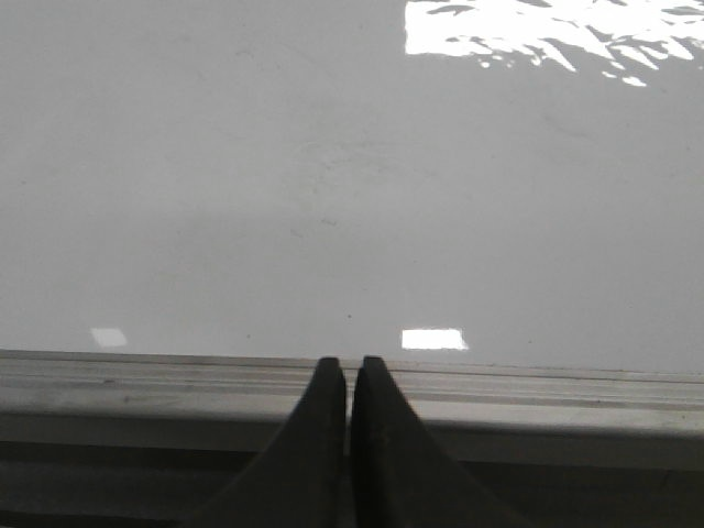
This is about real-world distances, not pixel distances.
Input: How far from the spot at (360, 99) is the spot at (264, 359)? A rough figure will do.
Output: approximately 4 inches
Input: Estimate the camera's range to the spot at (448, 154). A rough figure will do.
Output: approximately 8 inches
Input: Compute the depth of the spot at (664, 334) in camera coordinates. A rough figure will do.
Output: approximately 7 inches
